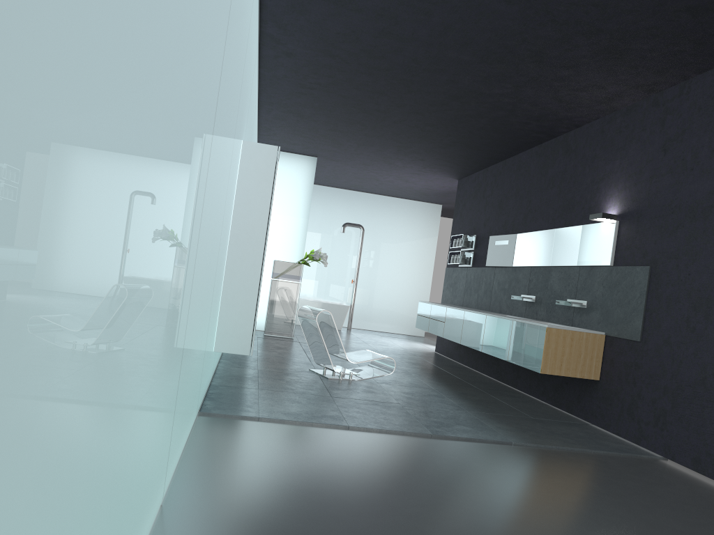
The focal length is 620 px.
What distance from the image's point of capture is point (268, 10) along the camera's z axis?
6026mm

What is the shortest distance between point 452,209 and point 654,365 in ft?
40.2

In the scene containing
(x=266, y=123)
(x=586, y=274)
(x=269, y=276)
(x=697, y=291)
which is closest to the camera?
(x=697, y=291)

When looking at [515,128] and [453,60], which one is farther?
[515,128]

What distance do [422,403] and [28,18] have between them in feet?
21.7

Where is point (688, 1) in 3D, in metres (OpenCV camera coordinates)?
(2.58, -2.18, 4.81)

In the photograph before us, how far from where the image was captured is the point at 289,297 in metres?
12.2

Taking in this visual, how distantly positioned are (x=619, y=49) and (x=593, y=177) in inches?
91.1

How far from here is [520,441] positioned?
5799 millimetres

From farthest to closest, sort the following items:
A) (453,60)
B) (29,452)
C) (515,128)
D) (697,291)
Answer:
(515,128) > (453,60) > (697,291) > (29,452)

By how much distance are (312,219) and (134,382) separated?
15115 millimetres

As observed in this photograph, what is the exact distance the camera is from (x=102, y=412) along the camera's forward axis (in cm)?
150

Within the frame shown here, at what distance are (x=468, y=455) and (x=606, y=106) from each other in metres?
4.76

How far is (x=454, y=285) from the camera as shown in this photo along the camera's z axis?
41.7ft

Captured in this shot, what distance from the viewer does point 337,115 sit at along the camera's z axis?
953 centimetres

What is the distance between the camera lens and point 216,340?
6.41m

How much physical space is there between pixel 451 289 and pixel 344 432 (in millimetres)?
7971

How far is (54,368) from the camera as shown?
106 centimetres

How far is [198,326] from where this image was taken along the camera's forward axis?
13.2ft

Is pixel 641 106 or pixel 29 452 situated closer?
pixel 29 452

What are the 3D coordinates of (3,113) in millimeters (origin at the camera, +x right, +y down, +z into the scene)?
(-418, -199, 732)

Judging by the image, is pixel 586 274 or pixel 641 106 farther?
pixel 586 274

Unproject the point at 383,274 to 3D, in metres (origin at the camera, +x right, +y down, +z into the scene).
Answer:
(0.73, -0.17, 17.20)
